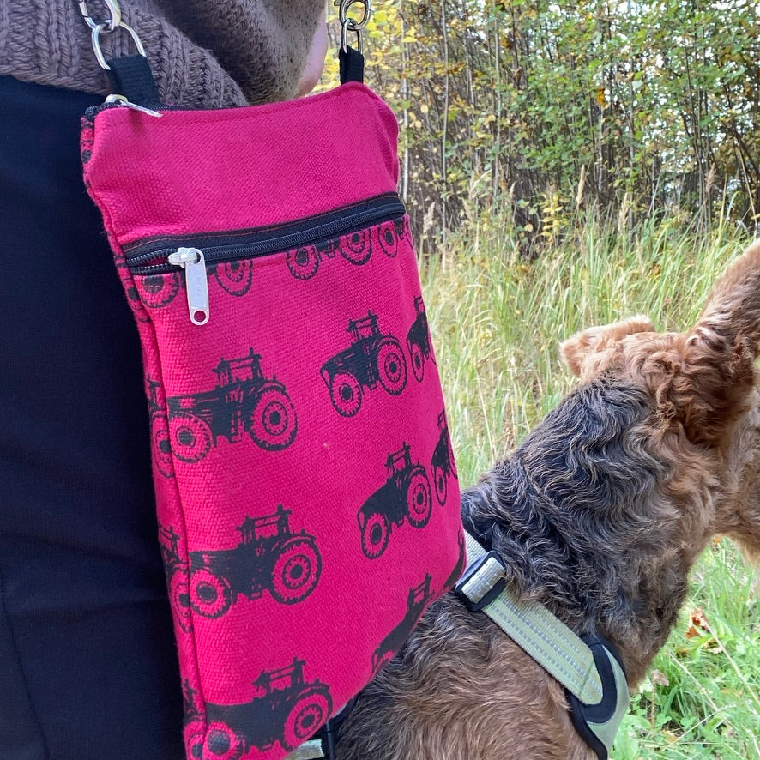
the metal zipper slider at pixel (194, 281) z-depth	451 millimeters.
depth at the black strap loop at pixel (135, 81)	459 millimeters.
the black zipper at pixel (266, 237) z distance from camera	486 millimeters.
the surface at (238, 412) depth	456 millimeters.
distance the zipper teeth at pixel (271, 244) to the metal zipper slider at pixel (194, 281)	51 millimeters.
